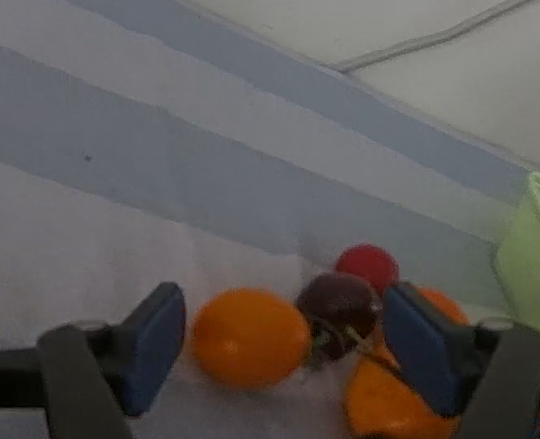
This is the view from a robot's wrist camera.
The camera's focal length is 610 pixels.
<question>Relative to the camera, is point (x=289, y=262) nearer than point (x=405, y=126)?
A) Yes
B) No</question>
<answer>A</answer>
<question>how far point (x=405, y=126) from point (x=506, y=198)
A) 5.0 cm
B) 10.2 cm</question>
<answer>B</answer>
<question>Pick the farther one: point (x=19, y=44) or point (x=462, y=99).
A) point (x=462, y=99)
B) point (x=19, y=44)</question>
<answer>A</answer>
